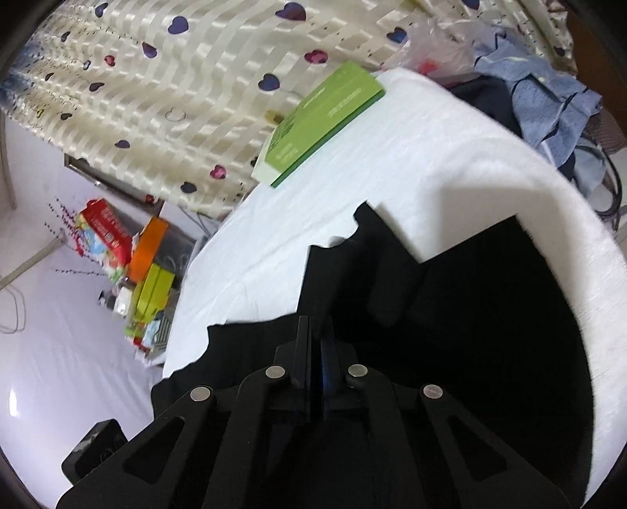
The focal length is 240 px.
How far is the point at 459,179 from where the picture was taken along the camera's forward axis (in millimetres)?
126

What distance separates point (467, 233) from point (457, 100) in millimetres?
143

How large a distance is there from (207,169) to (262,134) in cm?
19.8

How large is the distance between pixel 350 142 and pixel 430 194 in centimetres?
14.8

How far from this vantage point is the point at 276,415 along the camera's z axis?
64 mm

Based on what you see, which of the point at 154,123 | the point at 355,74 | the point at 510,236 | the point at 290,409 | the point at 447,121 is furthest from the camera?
the point at 154,123

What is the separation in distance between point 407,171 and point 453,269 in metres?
0.095

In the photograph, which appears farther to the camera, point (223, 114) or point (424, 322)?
point (223, 114)

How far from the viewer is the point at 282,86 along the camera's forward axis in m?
0.410

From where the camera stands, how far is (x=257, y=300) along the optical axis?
0.853ft

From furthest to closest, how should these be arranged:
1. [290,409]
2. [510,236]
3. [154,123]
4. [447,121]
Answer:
1. [154,123]
2. [447,121]
3. [510,236]
4. [290,409]

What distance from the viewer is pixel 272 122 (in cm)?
49.7

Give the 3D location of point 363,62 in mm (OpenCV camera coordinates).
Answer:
(106, -408, 360)

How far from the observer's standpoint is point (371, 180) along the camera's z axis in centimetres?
19.5

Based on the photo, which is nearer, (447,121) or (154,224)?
(447,121)

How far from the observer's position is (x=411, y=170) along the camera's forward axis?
163 mm

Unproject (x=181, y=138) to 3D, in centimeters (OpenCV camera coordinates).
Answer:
(-30.0, -28.7, 44.7)

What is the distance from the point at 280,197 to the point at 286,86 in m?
0.290

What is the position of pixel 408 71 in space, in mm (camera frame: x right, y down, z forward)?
(129, -252, 226)

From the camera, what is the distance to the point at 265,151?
36.5cm

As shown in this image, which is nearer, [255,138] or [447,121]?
[447,121]

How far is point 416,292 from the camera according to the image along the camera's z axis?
0.384 feet

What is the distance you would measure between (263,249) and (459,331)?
0.249 metres
